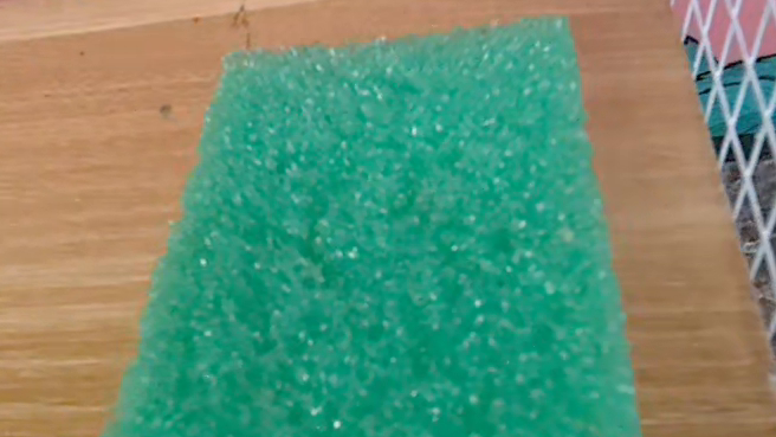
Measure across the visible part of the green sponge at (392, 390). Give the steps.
Real size ≈ 7.5 cm
Edges: (110, 420), (631, 366)
Size in pixels = sqrt((631 - 110)^2 + (420 - 366)^2) = 524 px
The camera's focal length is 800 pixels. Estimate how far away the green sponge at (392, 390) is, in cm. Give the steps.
Distance = focal length * real size / size in pixels = 800 * 7.5 / 524 = 11.5 cm
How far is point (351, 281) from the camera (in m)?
0.124
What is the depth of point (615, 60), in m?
0.174
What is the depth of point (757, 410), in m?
0.125
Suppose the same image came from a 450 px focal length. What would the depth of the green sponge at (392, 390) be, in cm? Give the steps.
Distance = focal length * real size / size in pixels = 450 * 7.5 / 524 = 6.4 cm
